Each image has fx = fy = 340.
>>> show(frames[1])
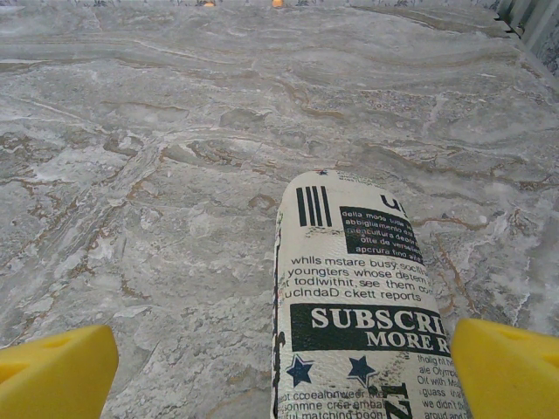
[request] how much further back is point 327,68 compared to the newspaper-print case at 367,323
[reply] Point 327,68 sits 169 millimeters further back.
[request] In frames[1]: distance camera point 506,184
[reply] Depth: 206 millimeters.
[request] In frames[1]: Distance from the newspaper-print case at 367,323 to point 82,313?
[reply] I'd say 127 millimeters.
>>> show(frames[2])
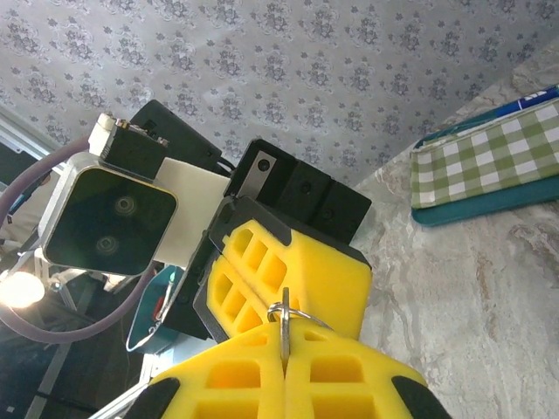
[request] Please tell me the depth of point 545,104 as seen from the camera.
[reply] Point 545,104 sits about 533 millimeters away.
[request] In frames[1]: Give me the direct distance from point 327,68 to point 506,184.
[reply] It's about 162 millimeters.
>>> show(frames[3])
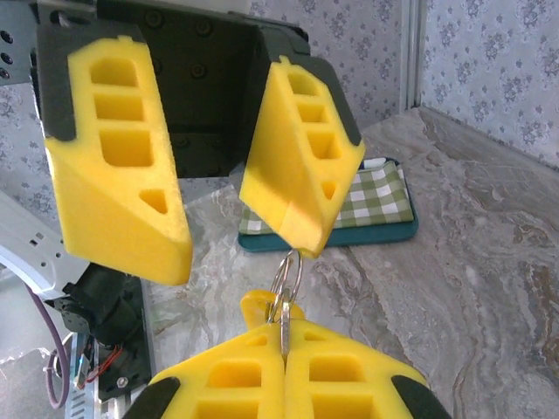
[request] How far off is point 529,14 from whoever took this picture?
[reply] Somewhere near 547 millimeters.
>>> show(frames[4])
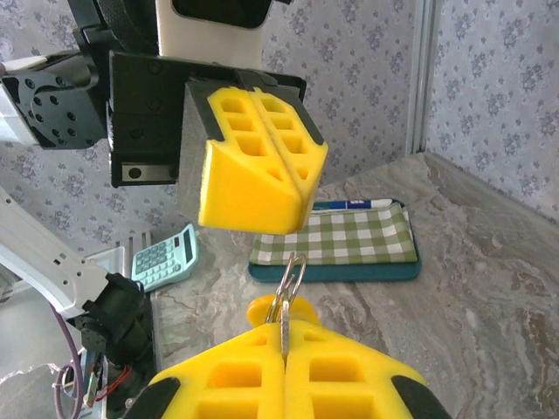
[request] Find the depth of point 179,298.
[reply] That's 618 millimeters.
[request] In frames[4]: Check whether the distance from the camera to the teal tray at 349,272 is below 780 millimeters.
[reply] yes
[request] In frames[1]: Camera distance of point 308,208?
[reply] About 145 millimeters.
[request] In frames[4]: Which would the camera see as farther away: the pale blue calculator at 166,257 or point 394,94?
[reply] That's point 394,94.
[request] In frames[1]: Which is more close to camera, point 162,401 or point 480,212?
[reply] That would be point 162,401.
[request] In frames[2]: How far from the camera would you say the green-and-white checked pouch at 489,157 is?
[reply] The green-and-white checked pouch at 489,157 sits about 548 millimeters away.
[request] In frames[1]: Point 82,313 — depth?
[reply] Estimated at 155 millimeters.
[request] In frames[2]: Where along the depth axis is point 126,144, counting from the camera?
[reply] Looks like 138 millimeters.
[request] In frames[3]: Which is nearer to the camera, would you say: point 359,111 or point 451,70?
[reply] Looks like point 451,70.
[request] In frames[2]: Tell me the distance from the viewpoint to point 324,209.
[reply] Roughly 172 millimeters from the viewpoint.
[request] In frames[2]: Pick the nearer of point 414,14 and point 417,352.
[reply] Pretty sure it's point 417,352.
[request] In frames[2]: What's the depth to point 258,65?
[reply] Approximately 643 millimeters.
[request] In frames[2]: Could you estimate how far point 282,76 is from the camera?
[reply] 659 millimeters.
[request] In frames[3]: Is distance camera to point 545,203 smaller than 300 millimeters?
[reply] no
